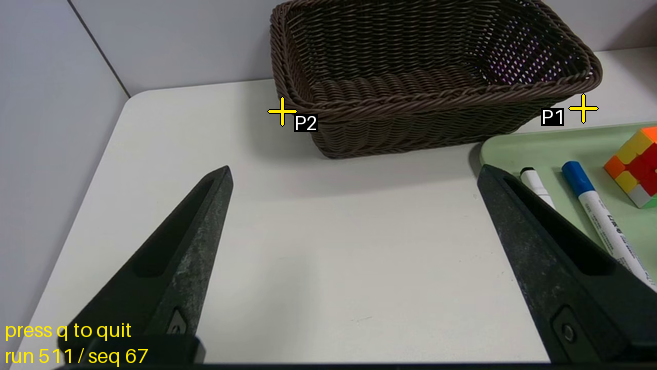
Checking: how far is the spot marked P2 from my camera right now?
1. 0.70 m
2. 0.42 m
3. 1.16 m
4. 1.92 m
2
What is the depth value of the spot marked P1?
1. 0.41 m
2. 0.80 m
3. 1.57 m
1
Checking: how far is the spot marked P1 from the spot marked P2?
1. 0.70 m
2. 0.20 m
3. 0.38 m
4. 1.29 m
3
